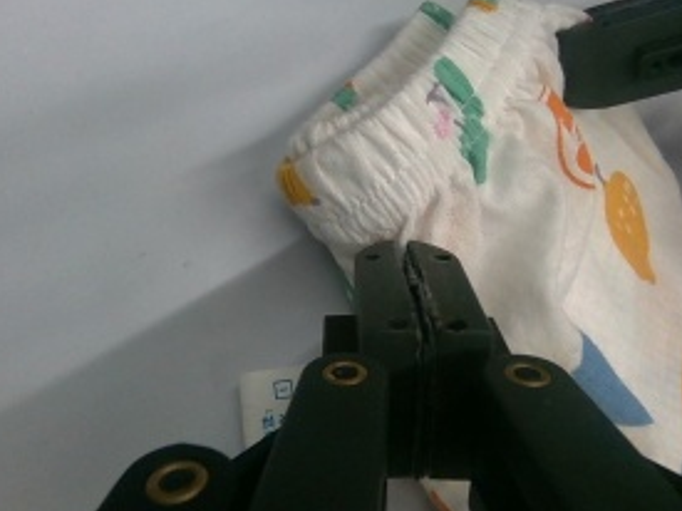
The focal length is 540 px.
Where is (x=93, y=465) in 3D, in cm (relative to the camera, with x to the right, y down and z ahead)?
(-4.3, 3.6, 9.4)

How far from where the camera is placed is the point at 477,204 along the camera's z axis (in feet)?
0.33

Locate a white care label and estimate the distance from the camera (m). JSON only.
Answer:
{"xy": [269, 405], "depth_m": 0.109}

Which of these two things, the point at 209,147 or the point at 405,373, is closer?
the point at 405,373

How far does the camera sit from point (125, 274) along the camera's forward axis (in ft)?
0.36

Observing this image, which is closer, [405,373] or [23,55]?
[405,373]

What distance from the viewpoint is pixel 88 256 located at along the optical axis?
0.11m

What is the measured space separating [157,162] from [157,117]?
1.2 centimetres

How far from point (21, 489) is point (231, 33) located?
116mm

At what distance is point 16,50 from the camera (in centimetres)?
12.1

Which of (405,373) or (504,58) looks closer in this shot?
(405,373)

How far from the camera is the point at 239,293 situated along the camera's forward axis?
0.383 ft

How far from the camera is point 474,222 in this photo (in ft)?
0.33

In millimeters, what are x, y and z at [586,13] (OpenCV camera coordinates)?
(69, -68, 148)

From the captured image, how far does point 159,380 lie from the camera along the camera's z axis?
10.4 cm

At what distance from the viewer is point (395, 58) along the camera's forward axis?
0.13 m

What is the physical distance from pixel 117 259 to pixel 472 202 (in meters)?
0.07

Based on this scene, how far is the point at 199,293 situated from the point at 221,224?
0.02 meters
